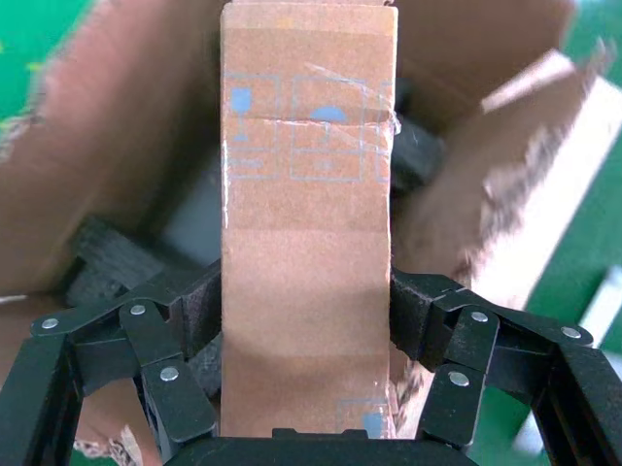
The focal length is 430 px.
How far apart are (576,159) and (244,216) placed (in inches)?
20.25

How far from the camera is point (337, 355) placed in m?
0.129

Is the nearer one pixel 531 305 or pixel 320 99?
pixel 320 99

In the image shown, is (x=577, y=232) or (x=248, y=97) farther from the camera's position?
(x=577, y=232)

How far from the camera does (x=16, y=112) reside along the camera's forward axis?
0.433 m

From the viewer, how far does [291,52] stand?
12.4cm

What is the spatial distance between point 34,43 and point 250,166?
0.459m

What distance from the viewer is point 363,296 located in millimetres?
130

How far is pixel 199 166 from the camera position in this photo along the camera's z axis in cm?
46.5

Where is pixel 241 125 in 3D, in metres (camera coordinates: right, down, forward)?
(-0.021, -0.031, 0.123)

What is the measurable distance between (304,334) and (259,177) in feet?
0.160

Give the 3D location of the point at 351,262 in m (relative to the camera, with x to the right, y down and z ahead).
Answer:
(0.012, 0.009, 0.129)

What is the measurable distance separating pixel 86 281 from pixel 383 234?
0.409m

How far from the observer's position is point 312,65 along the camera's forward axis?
4.94 inches

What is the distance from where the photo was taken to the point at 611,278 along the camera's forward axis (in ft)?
1.710

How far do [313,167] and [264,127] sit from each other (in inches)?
0.73

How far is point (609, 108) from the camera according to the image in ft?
1.701

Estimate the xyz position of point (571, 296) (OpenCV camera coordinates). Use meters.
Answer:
(0.301, 0.074, 0.516)

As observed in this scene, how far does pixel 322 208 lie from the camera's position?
0.128 m

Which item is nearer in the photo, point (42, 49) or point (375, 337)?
point (375, 337)

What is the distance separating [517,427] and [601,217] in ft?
0.860
